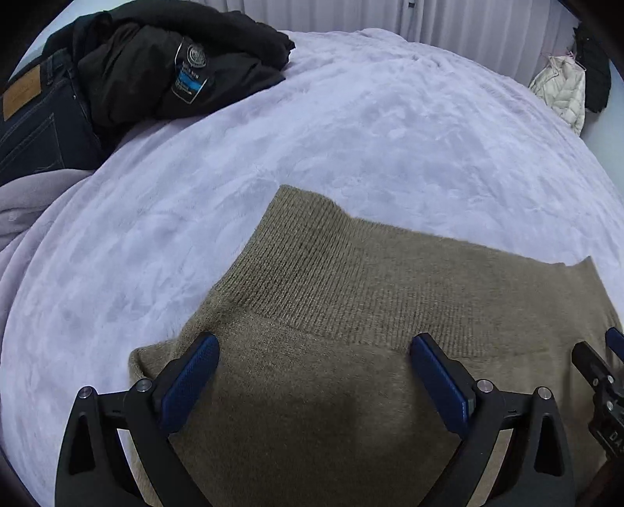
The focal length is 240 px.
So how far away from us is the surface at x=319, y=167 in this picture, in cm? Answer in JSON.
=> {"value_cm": 17.7}
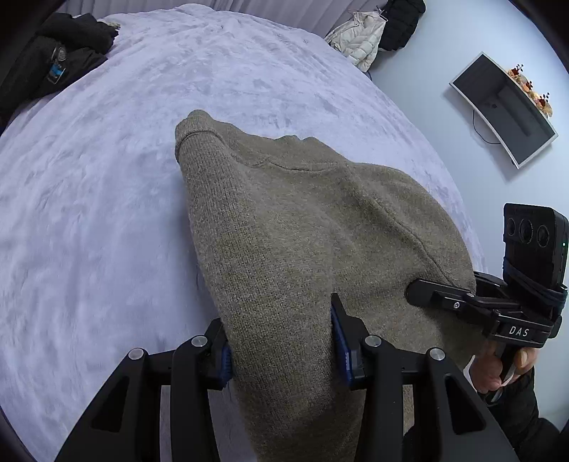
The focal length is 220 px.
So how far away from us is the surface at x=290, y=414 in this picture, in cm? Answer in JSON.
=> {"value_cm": 7.1}
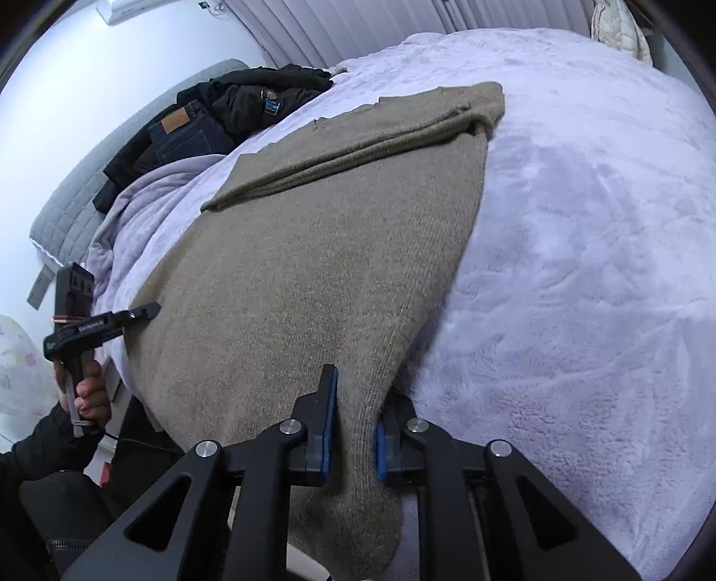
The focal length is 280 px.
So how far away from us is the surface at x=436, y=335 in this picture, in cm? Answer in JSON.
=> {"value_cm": 10.4}
